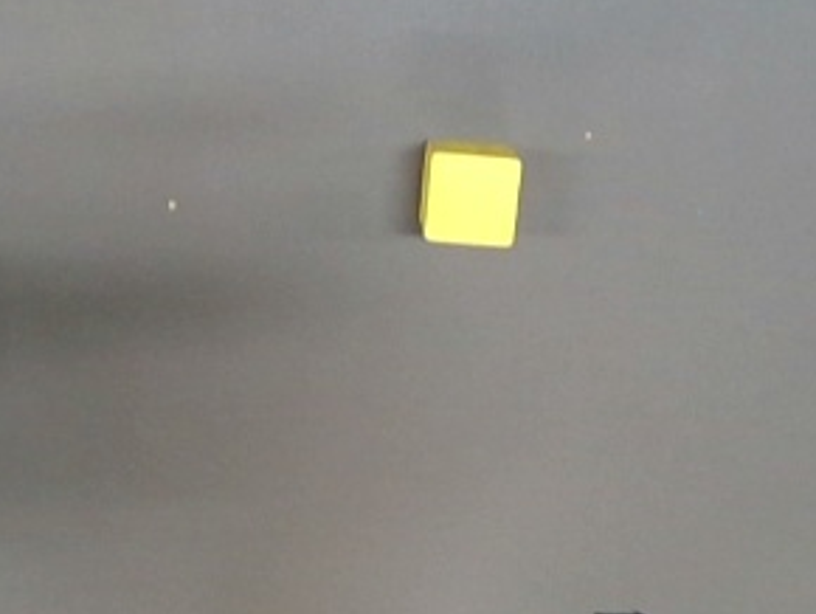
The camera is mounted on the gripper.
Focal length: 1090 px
* **gripper opening for the yellow block at (x=471, y=198) (meters):** 0.054
* **the yellow block at (x=471, y=198) z-depth (meters):** 0.601
